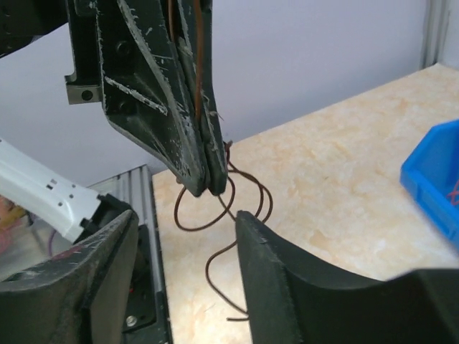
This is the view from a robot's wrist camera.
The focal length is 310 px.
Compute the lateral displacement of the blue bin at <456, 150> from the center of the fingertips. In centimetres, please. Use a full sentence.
The lateral shift required before the jaws line up with the blue bin at <456, 150> is 35.4 cm to the right.
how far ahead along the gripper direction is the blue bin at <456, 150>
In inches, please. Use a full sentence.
Only counting the approach direction, the blue bin at <456, 150> is forward of the fingertip plane by 8.2 in.
